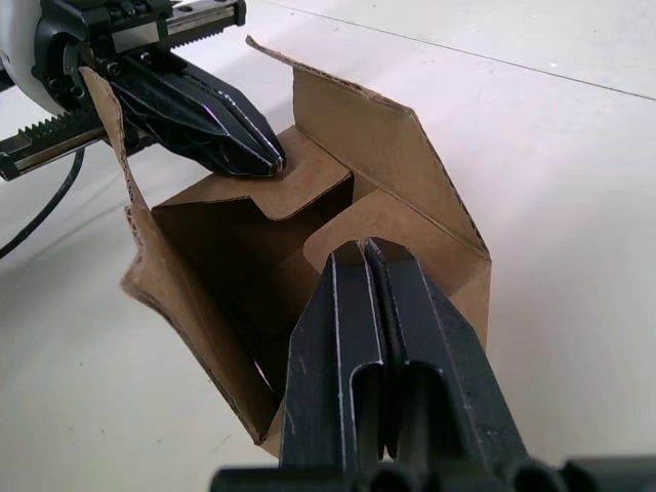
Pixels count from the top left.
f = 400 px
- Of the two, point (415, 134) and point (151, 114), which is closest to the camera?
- Point (415, 134)
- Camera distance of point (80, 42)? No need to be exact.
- 141 millimetres
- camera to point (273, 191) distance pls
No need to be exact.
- 138 millimetres
